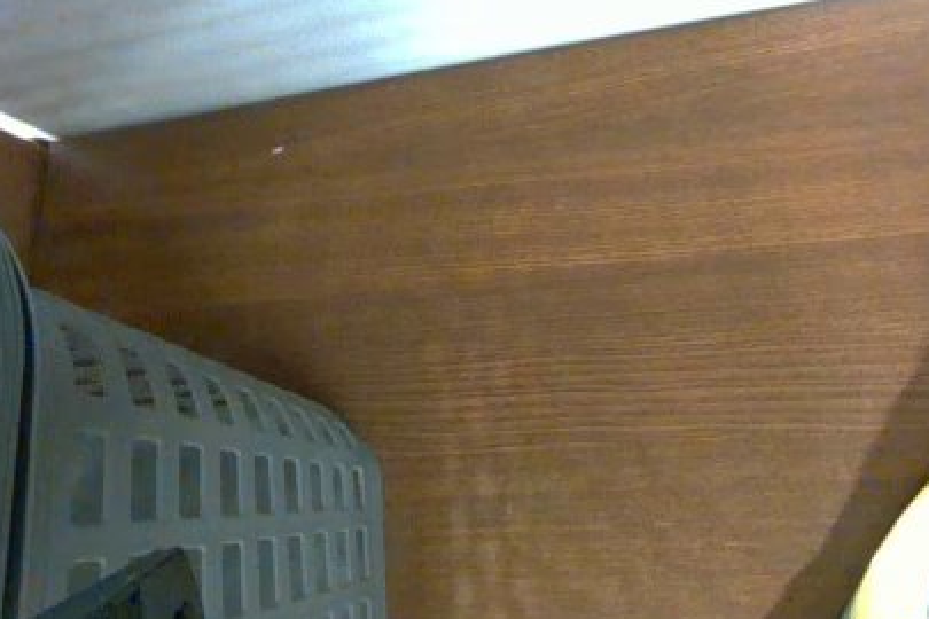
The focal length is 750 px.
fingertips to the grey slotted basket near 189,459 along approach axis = 16 centimetres.
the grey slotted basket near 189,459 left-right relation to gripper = Left.
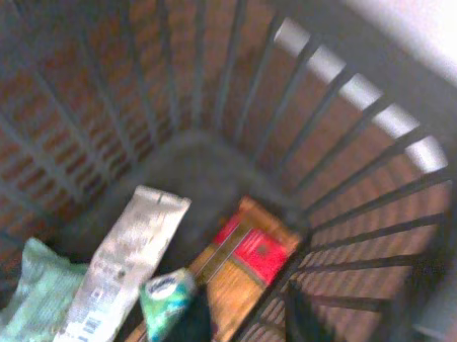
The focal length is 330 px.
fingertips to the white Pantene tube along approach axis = 21 centimetres.
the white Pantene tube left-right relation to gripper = Left.
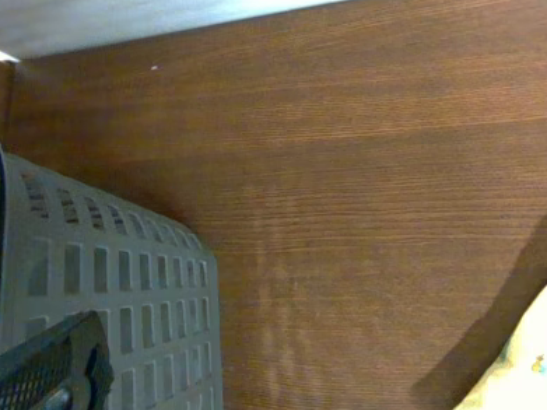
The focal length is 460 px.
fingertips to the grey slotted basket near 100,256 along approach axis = 17 centimetres.
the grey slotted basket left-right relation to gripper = Left.
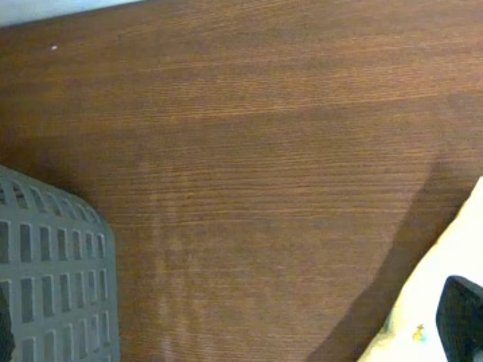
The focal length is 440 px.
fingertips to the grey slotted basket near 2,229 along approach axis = 17 centimetres.
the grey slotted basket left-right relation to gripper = Left.
